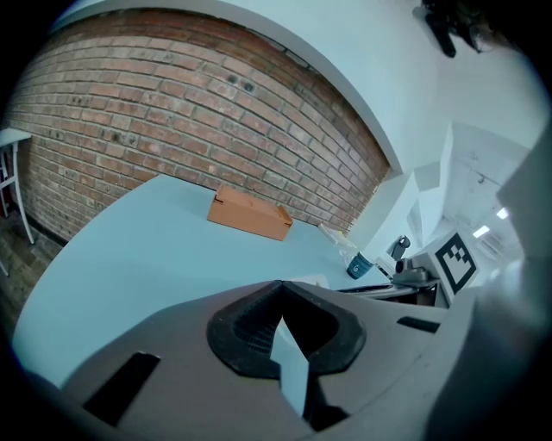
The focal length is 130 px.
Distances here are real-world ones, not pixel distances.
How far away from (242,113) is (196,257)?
50.4 cm

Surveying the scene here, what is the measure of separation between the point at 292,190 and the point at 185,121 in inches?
21.47

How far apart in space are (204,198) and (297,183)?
1.389ft

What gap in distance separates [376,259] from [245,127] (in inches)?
56.64

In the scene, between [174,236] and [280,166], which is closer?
[174,236]

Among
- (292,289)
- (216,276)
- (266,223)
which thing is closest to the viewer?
(292,289)

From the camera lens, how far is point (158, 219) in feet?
0.743

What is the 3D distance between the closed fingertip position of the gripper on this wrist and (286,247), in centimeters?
29.7

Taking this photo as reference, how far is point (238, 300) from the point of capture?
0.232 feet

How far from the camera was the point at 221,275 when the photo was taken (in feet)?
0.685

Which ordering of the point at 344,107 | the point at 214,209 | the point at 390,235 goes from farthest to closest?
the point at 390,235 → the point at 344,107 → the point at 214,209

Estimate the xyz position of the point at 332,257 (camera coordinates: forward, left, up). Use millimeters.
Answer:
(498, -227, -160)

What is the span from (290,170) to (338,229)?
0.601 metres

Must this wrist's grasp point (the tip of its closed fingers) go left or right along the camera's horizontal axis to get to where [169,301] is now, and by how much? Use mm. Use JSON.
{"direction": "left", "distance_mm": 151}

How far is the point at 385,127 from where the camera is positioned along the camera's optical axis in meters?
0.454

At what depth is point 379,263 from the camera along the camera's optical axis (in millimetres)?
1022

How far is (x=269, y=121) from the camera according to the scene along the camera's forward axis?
1.446 ft

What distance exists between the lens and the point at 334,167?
64.1 centimetres

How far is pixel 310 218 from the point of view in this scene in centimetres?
76.4

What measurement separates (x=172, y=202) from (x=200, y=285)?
259mm

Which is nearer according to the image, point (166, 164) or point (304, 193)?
point (166, 164)

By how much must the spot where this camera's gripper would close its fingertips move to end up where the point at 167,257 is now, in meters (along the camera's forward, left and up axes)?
(0.067, 0.193, -0.011)

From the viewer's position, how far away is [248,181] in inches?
21.25

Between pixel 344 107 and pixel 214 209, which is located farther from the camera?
pixel 344 107

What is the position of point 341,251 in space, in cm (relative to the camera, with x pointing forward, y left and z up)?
(59.5, -31.6, -16.3)

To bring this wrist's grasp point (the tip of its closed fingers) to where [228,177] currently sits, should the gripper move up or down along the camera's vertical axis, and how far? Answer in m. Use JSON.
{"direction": "up", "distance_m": 0.228}

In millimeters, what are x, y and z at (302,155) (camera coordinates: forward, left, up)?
(556, -115, 294)
